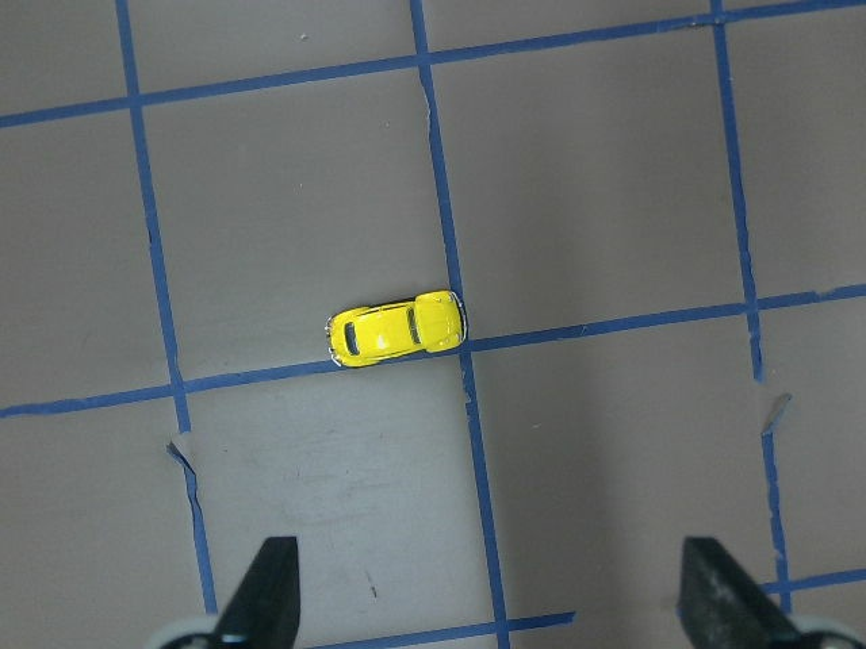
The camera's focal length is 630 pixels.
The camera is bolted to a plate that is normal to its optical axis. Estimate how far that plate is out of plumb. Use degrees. 88°
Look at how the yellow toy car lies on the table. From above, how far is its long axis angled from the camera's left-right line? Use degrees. 11°
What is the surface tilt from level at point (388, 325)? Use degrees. 7°
